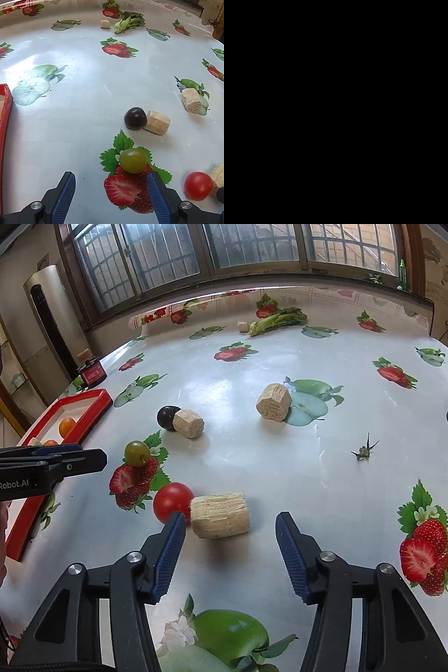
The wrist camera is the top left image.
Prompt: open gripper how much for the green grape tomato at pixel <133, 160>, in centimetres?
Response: The green grape tomato at pixel <133, 160> measures 2.8 centimeters across.

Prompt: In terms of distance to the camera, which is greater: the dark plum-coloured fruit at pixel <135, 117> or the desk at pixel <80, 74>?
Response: Of the dark plum-coloured fruit at pixel <135, 117> and the desk at pixel <80, 74>, the more distant from the viewpoint is the desk.

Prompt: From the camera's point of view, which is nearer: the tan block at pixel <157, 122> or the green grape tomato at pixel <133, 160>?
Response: Comparing the tan block at pixel <157, 122> and the green grape tomato at pixel <133, 160>, the smaller distance from the camera belongs to the green grape tomato.

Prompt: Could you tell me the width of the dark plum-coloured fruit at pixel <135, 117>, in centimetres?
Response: The dark plum-coloured fruit at pixel <135, 117> is roughly 2.6 centimeters across.

